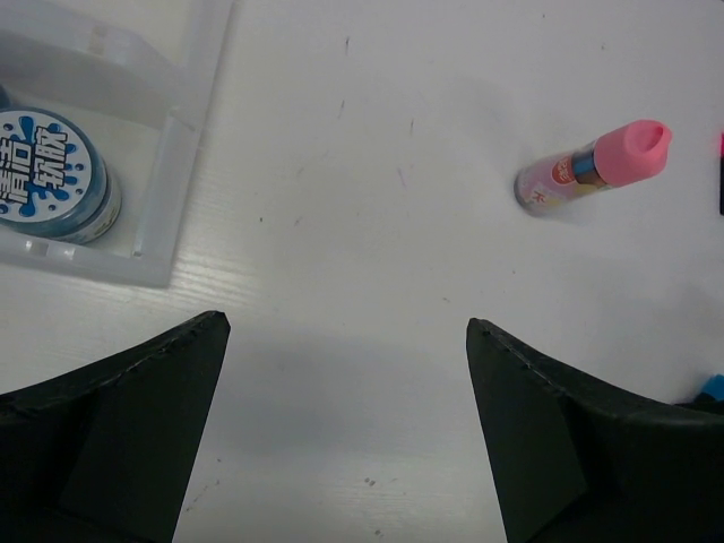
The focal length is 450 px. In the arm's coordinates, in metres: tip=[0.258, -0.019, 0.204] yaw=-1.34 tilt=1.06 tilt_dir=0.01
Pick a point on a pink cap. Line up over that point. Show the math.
Pink cap: pixel (631, 153)
Spot straight below the gripper: (260, 330)
Offset right in the picture ≈ 0.233 m
Offset up in the picture ≈ 0.124 m
Picture right, in the arm's axes = (cos(yaw), sin(yaw)) = (cos(-1.34), sin(-1.34)) = (0.229, -0.973)
Picture up, in the arm's axes = (-sin(yaw), cos(yaw)) = (0.973, 0.229)
Move = offset right * picture right + offset up * picture up = 0.233 * (0.229, -0.973) + 0.124 * (0.973, 0.229) = (0.174, -0.198) m
New position = tip + move = (0.258, -0.019) + (0.174, -0.198) = (0.432, -0.217) m
Distance to move = sqrt(0.174^2 + (-0.198)^2) = 0.264 m
Lined up already (within 0.02 m)? 0.264 >= 0.02, so no
